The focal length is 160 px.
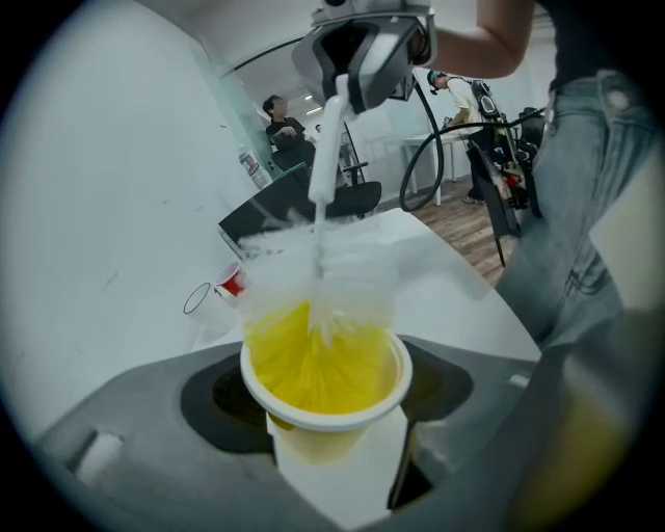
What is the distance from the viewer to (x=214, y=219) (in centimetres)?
52.3

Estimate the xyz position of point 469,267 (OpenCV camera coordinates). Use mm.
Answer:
(211, 6, 198)

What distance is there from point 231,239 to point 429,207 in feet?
7.295

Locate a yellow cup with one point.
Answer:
(324, 387)

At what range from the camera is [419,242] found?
0.280 meters

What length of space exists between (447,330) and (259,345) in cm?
19.7

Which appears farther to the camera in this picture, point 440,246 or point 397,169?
point 397,169

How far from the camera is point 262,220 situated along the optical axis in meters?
0.527

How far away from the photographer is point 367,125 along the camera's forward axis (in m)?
1.551

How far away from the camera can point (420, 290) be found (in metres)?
0.209

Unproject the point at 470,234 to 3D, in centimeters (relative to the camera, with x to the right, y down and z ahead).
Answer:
(138.2, -29.6, 127.1)

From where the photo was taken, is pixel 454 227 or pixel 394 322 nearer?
pixel 394 322

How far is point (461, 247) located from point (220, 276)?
1.710 m

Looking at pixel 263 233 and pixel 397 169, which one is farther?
pixel 397 169

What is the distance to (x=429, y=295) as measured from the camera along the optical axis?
0.649 ft

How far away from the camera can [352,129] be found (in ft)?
5.116

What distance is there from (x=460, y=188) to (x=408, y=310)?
290.0 cm

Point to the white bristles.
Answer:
(322, 281)

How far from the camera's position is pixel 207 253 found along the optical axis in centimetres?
44.7
